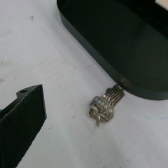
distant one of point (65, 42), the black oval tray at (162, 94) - Point (65, 42)
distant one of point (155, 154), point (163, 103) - Point (163, 103)
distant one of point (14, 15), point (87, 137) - Point (14, 15)
